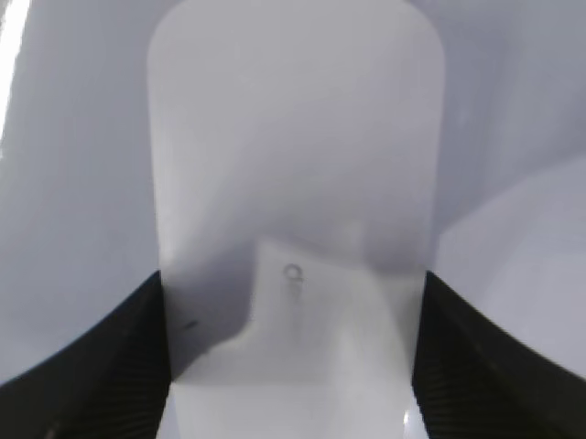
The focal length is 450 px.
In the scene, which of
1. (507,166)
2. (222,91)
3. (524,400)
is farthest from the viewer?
(507,166)

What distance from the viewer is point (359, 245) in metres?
0.097

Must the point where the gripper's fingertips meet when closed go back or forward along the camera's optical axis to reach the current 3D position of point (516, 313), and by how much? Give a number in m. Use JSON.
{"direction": "forward", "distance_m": 0.032}

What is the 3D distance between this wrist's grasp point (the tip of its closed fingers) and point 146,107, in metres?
0.071

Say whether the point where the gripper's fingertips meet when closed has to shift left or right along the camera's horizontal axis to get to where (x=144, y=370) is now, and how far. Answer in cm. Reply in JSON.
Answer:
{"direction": "left", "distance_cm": 2.9}

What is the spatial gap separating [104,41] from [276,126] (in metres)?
0.072

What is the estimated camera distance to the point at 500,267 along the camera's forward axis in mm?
148

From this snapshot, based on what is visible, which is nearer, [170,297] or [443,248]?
[170,297]

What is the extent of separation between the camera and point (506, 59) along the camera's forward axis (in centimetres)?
12.5

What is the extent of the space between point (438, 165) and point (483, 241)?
3.0 centimetres

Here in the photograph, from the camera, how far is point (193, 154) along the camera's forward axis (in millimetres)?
92

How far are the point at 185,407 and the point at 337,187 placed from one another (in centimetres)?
6.9

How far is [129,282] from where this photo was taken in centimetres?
15.8

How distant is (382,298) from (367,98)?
4.5 cm

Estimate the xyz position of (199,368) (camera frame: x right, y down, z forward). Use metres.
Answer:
(-0.023, 0.040, 0.109)

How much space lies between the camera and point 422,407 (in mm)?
105

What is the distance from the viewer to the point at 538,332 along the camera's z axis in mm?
155

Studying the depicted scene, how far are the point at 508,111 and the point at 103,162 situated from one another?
0.124 m

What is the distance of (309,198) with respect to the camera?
9.4 cm

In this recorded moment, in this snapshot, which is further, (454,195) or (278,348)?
(454,195)

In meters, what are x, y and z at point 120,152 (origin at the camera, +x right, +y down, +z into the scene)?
(-0.055, -0.016, 0.142)

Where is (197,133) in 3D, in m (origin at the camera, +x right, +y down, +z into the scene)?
(-0.020, -0.014, 0.091)

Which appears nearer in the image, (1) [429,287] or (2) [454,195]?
(1) [429,287]

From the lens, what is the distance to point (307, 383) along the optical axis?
109 millimetres

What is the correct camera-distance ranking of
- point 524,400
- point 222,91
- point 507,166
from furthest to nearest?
point 507,166, point 222,91, point 524,400

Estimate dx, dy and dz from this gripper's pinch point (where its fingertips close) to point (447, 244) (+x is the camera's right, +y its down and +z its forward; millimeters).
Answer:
(50, -12, 25)

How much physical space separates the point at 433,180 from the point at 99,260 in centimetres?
11.4
